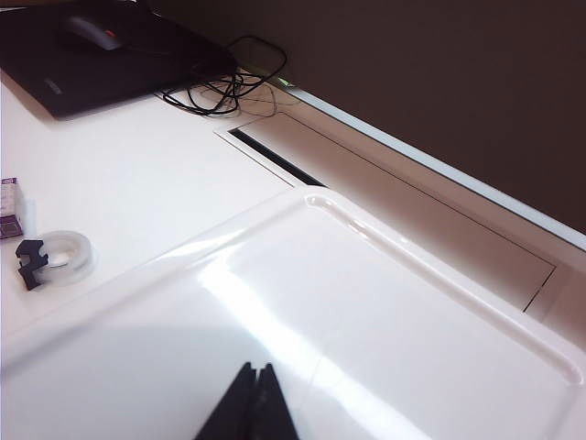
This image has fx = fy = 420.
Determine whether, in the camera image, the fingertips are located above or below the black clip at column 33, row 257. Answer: below
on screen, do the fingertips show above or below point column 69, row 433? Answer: above
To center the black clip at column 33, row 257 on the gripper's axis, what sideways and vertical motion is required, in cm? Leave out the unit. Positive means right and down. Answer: (-19.5, 10.9)
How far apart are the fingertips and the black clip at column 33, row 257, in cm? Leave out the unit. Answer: 29.2
